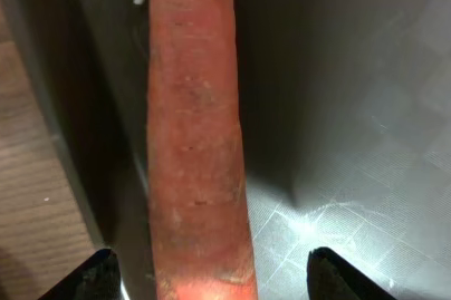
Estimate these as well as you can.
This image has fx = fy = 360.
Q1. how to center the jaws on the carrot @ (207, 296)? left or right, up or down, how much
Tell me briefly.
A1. Roughly 0.1 centimeters left and 0.6 centimeters down.

